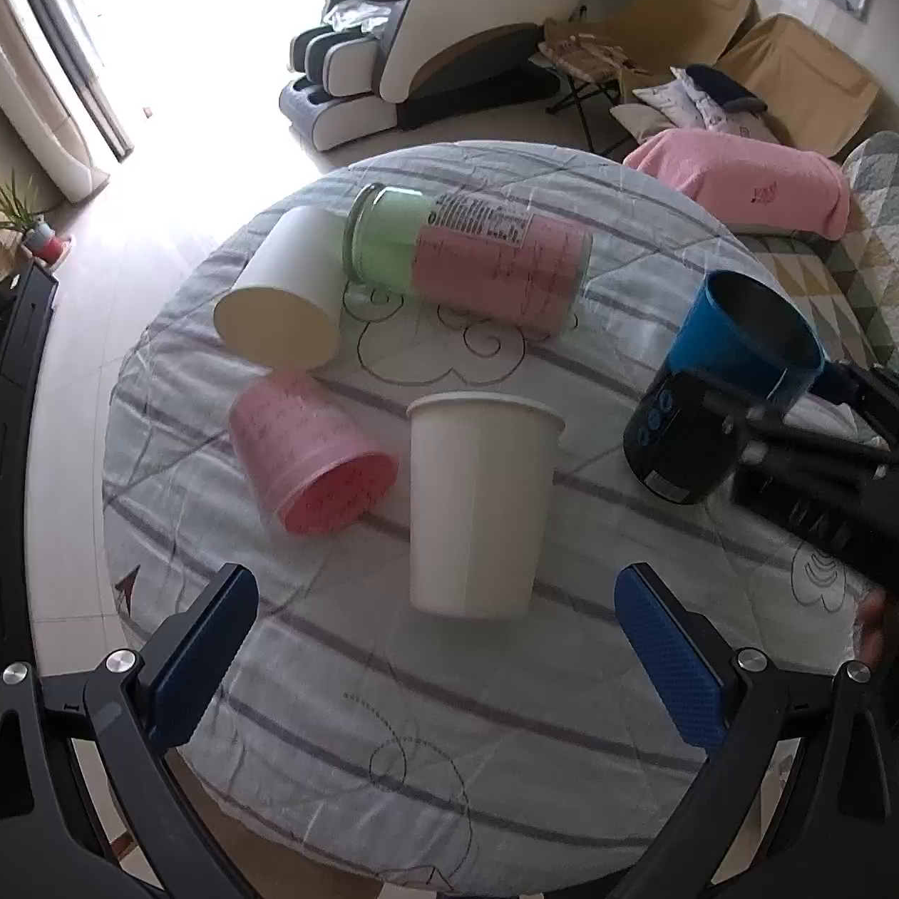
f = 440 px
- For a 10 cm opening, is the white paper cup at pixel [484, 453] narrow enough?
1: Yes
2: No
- 1: Yes
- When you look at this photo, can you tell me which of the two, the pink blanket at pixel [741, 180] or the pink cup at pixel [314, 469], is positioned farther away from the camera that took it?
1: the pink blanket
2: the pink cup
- 1: the pink blanket
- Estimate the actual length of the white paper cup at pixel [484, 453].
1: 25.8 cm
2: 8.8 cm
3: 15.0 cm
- 2: 8.8 cm
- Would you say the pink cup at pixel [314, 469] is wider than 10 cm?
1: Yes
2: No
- 2: No
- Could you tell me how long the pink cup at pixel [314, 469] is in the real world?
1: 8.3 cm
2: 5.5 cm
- 1: 8.3 cm
